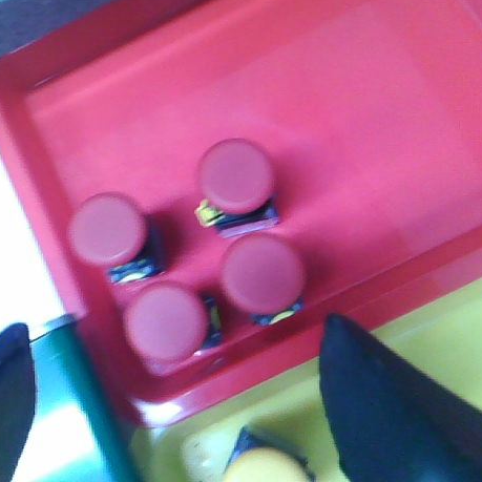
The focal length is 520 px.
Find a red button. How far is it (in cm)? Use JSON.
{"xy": [263, 267], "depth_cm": 23.7}
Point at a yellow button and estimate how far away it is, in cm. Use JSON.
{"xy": [265, 463], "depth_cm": 22.0}
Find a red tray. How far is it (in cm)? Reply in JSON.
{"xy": [372, 83], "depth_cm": 32.9}
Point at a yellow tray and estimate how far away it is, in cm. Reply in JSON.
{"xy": [456, 337], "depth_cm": 29.2}
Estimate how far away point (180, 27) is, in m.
0.357
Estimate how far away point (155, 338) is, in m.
0.236
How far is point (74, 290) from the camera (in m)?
0.297
